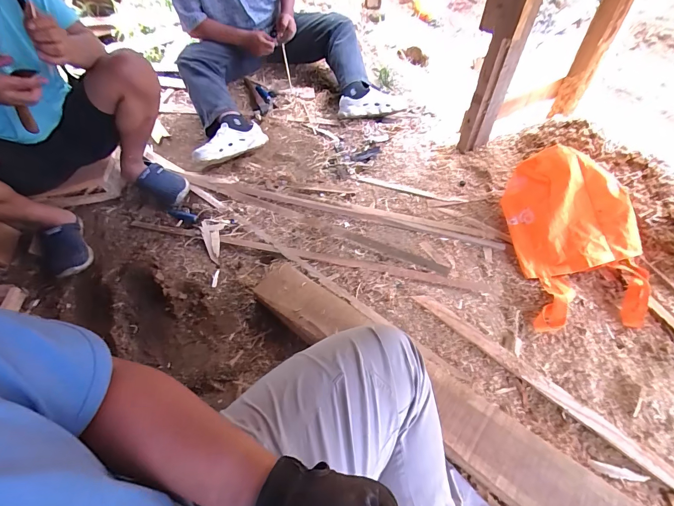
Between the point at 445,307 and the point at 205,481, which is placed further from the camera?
the point at 445,307

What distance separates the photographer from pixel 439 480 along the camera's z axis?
532 millimetres

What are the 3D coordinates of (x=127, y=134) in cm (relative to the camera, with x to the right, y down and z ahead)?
(-62.4, -35.5, 102.8)

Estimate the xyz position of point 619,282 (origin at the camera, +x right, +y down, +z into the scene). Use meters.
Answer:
(0.716, 0.074, 0.870)

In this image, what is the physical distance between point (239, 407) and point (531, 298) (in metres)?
0.735

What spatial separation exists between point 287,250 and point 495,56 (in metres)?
0.800

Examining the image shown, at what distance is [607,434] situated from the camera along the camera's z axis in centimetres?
66.4

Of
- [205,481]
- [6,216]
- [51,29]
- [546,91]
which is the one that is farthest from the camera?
[546,91]

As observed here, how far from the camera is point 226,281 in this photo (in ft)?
3.078

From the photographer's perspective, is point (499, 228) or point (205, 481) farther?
point (499, 228)

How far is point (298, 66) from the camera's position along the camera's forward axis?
1689 mm

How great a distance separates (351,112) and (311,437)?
122.2 centimetres

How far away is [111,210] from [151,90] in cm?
42.9

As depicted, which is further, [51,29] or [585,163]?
[585,163]

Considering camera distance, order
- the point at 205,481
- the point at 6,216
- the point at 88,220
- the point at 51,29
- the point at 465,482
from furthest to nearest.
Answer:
the point at 88,220 > the point at 6,216 > the point at 51,29 > the point at 465,482 > the point at 205,481

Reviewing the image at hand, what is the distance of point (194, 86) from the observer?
4.556 feet

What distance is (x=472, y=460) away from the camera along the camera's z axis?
0.601 meters

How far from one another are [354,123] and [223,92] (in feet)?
1.772

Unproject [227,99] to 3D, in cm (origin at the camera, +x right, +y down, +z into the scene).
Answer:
(-44.1, -62.0, 139.3)

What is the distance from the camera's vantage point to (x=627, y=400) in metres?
0.709

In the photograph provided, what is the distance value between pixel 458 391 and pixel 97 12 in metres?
2.526

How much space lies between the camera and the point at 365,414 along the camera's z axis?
49.5cm

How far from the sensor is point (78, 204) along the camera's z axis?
1.135 metres
